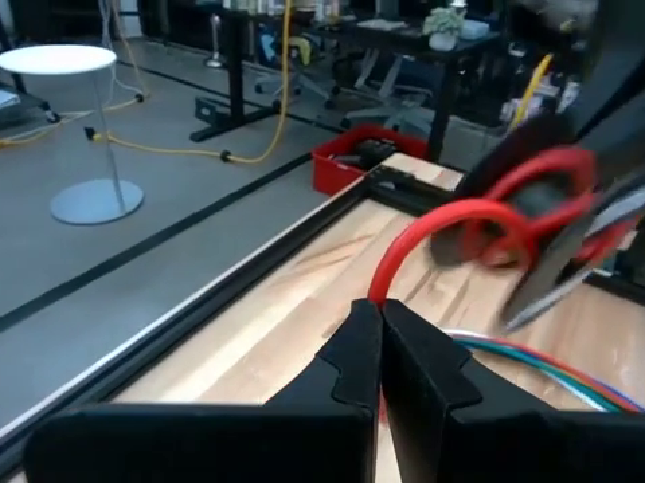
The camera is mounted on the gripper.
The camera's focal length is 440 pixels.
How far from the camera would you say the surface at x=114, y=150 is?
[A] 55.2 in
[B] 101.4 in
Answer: [B]
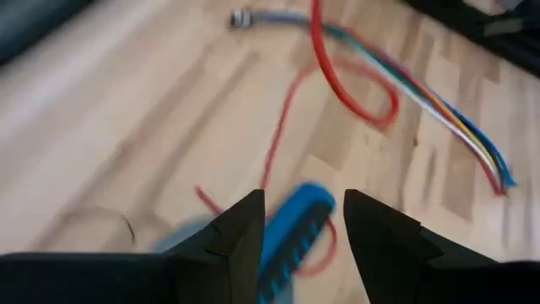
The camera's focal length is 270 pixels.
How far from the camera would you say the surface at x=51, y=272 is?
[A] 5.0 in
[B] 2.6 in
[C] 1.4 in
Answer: [C]
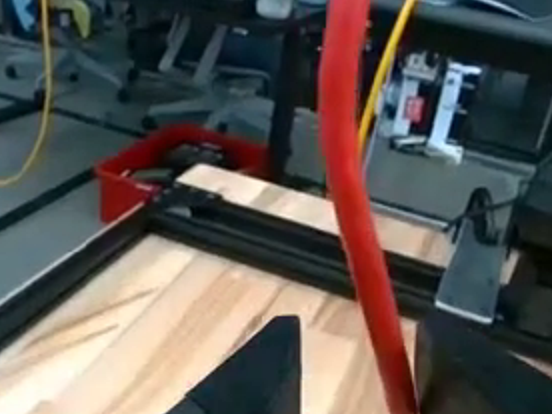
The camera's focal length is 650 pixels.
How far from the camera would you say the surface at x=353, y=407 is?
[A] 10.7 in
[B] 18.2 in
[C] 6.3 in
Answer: [B]
